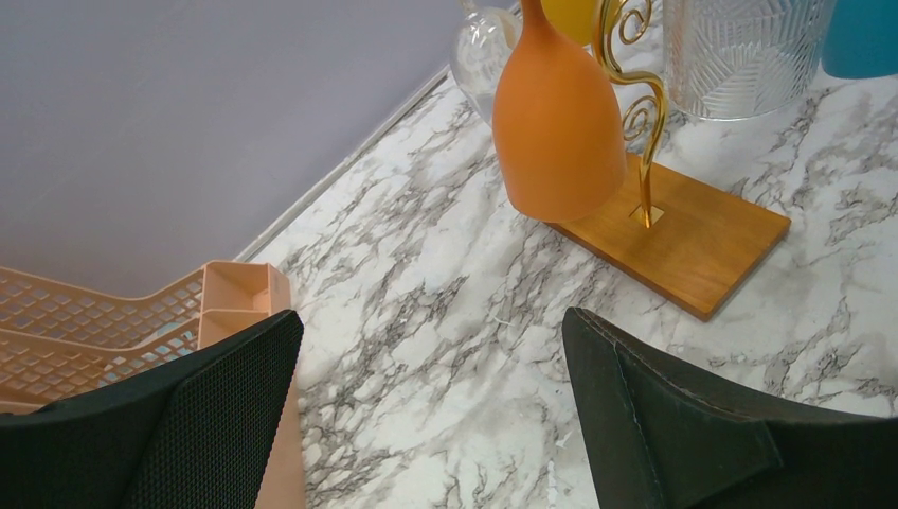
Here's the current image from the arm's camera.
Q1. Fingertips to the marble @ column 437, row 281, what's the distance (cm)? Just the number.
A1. 39.8

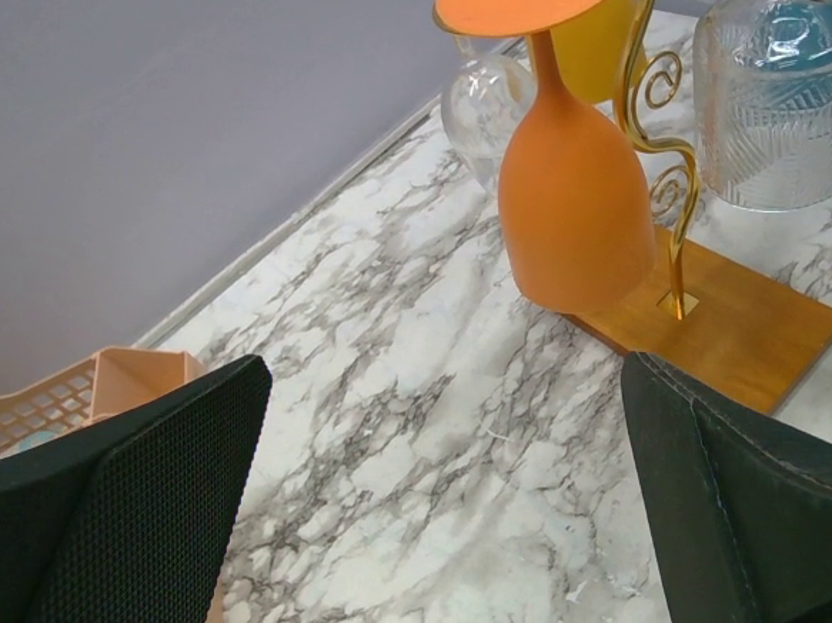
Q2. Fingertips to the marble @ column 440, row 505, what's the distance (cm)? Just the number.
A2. 36.8

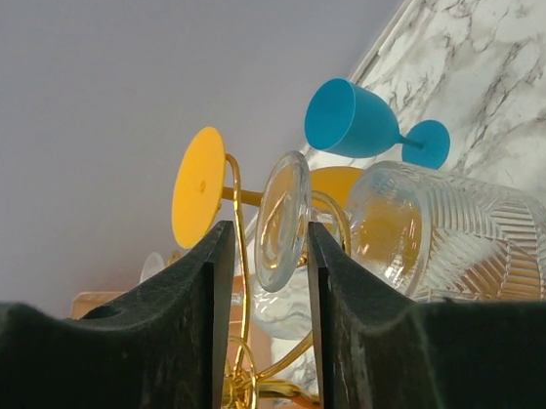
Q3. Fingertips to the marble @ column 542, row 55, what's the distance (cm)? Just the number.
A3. 43.4

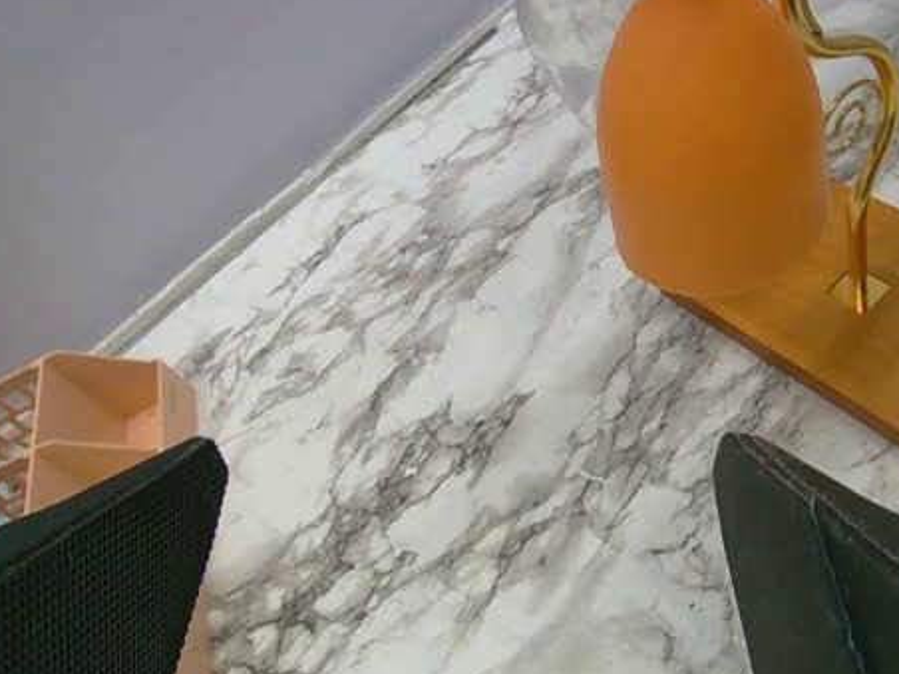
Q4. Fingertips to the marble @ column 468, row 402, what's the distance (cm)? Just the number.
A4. 41.3

